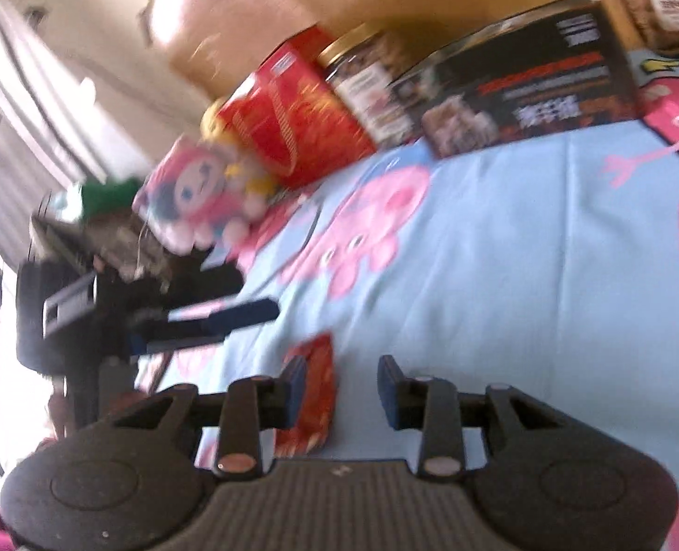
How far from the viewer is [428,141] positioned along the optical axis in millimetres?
287

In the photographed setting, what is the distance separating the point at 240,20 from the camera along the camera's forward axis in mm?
470

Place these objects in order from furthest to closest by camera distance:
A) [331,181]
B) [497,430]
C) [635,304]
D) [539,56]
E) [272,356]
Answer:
[331,181], [272,356], [539,56], [635,304], [497,430]

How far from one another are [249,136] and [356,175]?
8.25 inches

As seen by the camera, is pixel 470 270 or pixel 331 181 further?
pixel 331 181

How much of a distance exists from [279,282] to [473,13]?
0.42 metres

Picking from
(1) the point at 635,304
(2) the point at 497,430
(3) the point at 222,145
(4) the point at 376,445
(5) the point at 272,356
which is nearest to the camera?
(2) the point at 497,430

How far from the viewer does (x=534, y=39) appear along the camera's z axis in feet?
0.52

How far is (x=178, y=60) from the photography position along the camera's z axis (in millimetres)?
587

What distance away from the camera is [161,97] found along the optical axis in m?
0.71

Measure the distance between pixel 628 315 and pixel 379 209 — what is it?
0.23m

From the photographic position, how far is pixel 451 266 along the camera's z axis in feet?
0.62

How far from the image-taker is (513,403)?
3.01 inches

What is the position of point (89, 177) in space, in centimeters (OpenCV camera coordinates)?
(-83.3, -33.2, 90.6)

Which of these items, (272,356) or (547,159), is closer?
(547,159)

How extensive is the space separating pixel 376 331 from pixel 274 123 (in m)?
0.39

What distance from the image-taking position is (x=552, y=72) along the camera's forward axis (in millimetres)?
170

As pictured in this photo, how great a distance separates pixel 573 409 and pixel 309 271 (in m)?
0.24

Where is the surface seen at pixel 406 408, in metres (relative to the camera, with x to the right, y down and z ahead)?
(0.018, 0.036, 0.089)

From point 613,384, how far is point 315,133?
0.46 meters

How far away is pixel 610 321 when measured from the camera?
10.4 centimetres

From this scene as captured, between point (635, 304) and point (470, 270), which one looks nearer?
point (635, 304)

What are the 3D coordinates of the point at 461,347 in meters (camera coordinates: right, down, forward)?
(0.056, 0.033, 0.150)
